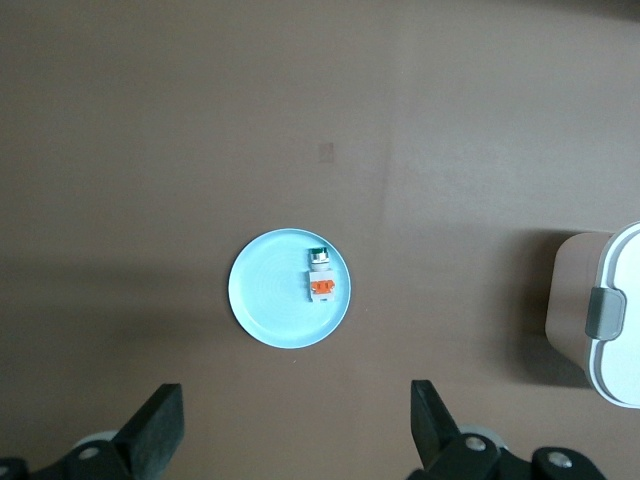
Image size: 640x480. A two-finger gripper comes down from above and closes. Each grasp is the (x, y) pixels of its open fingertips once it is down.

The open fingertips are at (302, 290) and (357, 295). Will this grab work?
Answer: Yes

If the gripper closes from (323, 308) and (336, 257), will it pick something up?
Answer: No

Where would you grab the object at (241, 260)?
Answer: [[303, 291], [354, 301]]

